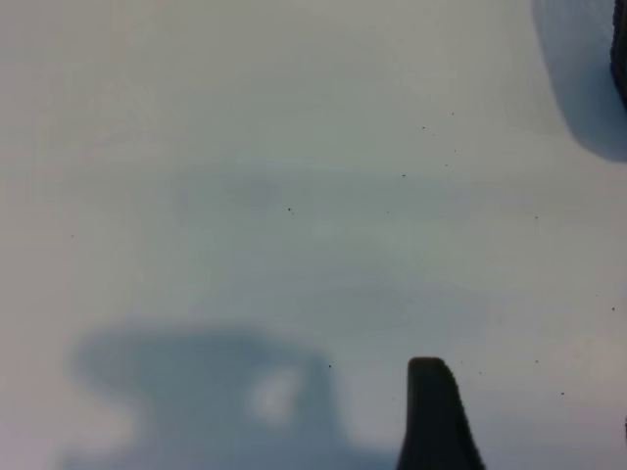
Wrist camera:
* **the spot at (x=587, y=275) depth:** 13.5 inches
* **depth to the spot at (x=369, y=128):** 15.8 inches
* **point-to-point distance the spot at (x=42, y=259)–the spot at (x=369, y=128):** 10.0 inches
